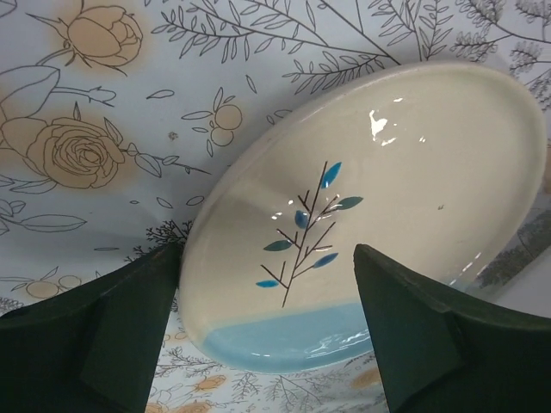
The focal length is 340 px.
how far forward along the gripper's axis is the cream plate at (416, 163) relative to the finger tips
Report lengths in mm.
Estimated 35mm.
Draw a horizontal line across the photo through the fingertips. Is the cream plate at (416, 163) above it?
Yes.
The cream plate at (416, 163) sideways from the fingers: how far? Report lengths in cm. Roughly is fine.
For the cream plate at (416, 163): 7cm right.
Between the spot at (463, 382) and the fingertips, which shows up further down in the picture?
The spot at (463, 382) is further down in the picture.
